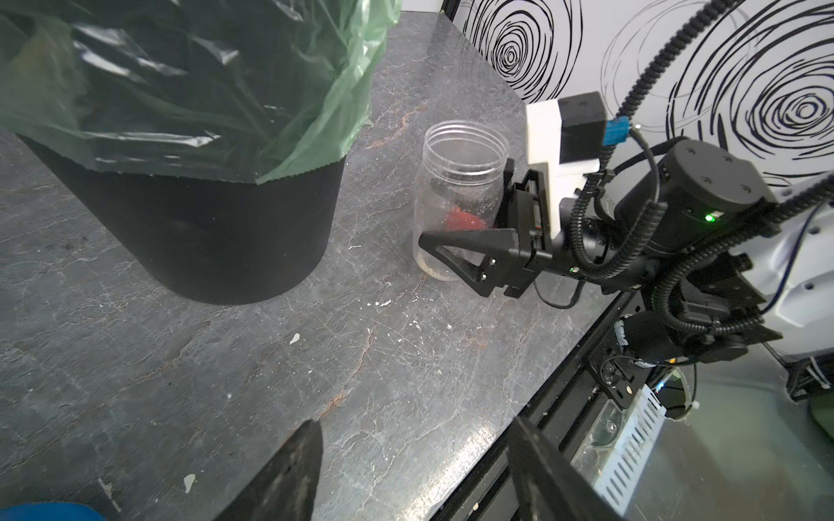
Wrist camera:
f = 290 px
How far would my fingertips travel in a straight line to get to the jar near 458,185?
=> Roughly 17.5 centimetres.
